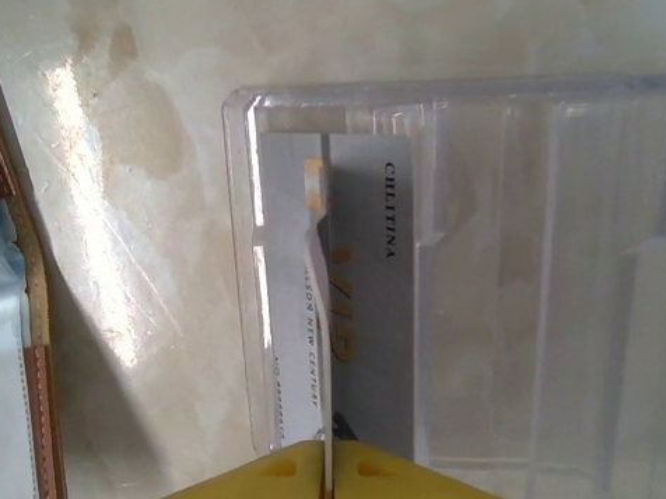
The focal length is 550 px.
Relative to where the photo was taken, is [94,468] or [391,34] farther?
[94,468]

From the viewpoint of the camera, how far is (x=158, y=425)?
0.169m

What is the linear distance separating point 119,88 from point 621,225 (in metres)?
0.134

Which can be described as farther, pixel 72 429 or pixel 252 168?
pixel 72 429

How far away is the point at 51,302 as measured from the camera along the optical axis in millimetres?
162

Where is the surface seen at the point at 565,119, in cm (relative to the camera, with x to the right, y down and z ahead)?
(5.6, -3.1, 13.4)

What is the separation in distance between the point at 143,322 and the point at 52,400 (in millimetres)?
33

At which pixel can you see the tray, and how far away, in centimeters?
(577, 267), 14.2 centimeters

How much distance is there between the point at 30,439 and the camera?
0.151m

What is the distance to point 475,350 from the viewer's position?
151 millimetres

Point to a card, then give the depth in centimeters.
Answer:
[368,297], 11.1 centimeters

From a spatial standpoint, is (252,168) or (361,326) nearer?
(361,326)

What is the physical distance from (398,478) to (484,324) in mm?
81

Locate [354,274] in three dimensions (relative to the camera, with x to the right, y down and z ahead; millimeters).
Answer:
(4, 5, 111)

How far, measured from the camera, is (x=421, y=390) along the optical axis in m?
0.156

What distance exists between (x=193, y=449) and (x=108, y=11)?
128 millimetres

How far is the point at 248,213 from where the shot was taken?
0.487ft

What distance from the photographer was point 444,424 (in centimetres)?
15.8

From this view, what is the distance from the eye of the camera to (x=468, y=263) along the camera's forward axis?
14.5 cm
